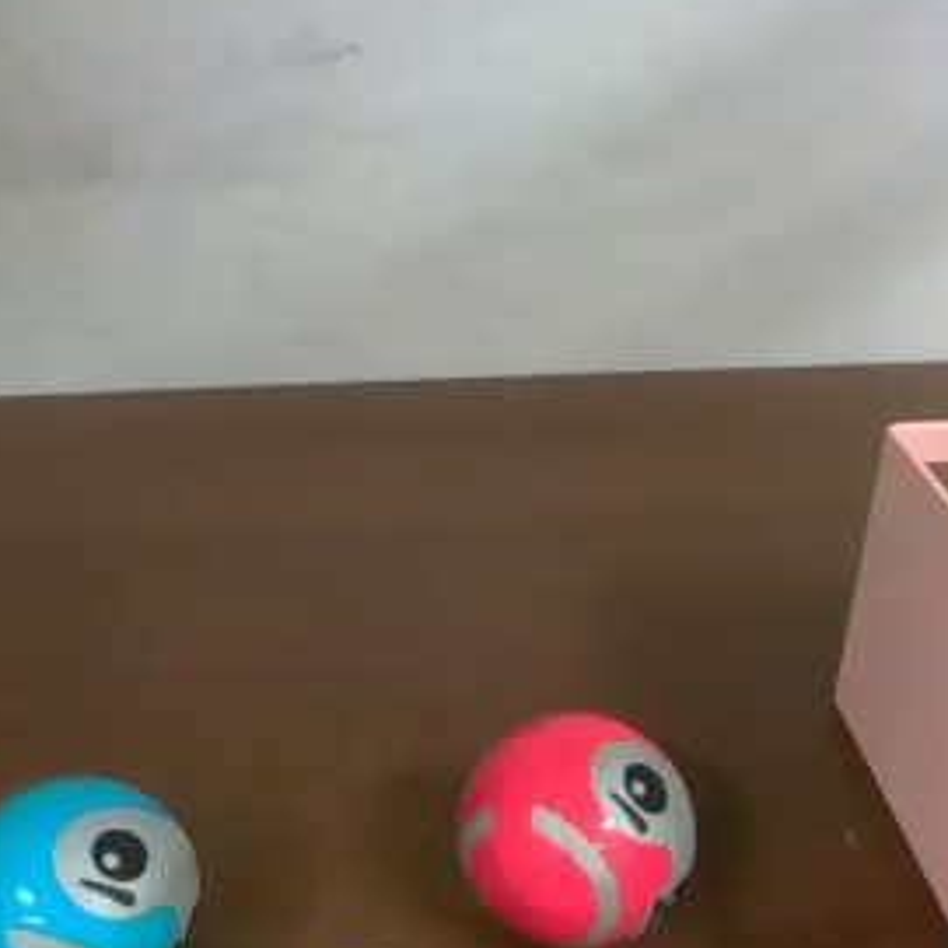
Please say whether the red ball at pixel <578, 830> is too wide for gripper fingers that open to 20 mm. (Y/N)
Y

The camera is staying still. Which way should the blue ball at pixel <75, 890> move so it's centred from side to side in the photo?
right

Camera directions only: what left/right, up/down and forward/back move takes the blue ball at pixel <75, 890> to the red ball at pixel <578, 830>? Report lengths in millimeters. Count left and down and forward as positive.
[-114, -9, +17]

